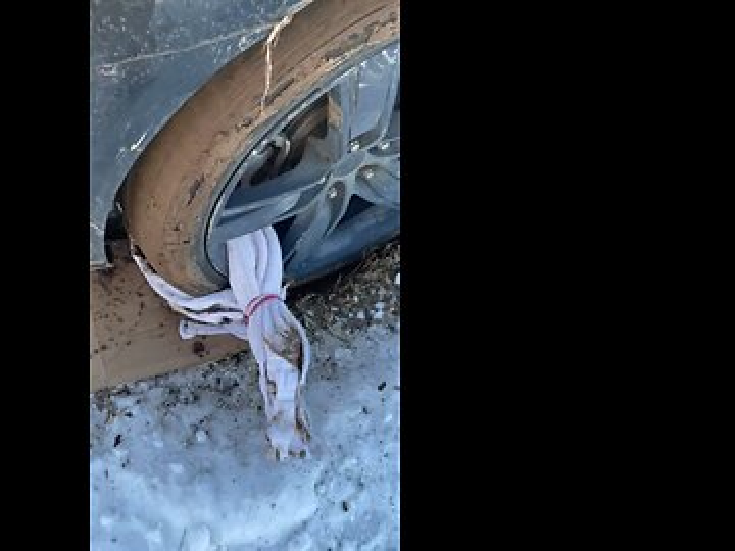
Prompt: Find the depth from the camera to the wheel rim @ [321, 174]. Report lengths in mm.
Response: ~2626mm

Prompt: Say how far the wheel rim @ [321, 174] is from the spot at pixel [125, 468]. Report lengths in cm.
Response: ~63cm

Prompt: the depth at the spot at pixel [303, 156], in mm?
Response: ~2587mm

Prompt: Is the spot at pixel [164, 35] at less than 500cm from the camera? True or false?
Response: true

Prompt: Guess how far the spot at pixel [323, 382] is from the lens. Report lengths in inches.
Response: ~119in

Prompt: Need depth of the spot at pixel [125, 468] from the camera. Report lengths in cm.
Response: ~292cm

